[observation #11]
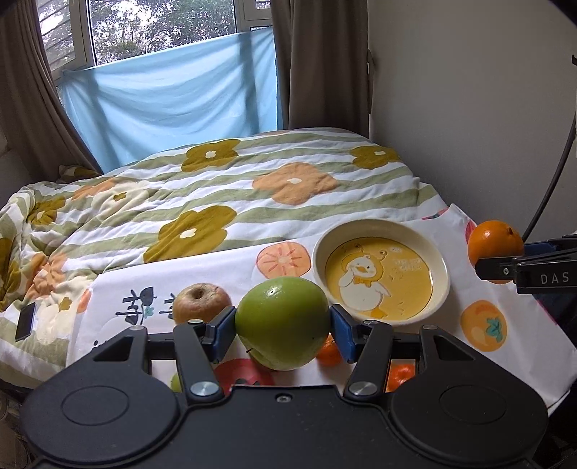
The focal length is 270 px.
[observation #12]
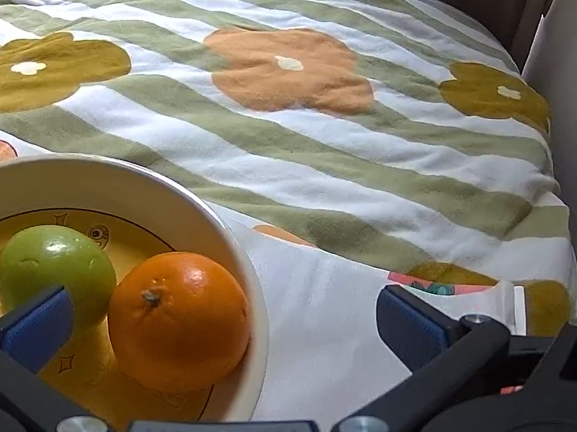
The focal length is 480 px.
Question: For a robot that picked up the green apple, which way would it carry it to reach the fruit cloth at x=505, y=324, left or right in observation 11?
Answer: right

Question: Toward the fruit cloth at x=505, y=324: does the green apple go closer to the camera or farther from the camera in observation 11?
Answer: farther

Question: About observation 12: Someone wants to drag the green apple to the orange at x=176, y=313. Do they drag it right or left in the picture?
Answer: right

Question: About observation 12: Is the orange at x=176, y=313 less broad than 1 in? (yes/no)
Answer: no

